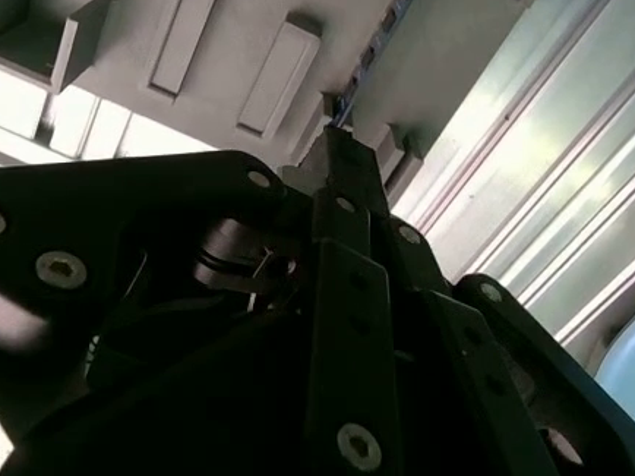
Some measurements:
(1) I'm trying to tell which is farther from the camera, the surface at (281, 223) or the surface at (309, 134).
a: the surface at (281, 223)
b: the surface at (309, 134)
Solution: b
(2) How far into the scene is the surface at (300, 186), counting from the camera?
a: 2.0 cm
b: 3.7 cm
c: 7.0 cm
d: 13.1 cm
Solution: d
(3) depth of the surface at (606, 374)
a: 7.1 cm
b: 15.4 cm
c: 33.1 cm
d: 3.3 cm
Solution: c
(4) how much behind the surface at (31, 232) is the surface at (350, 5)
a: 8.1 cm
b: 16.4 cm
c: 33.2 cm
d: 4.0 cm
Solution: b
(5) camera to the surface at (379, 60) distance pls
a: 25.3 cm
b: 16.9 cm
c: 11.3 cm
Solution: a
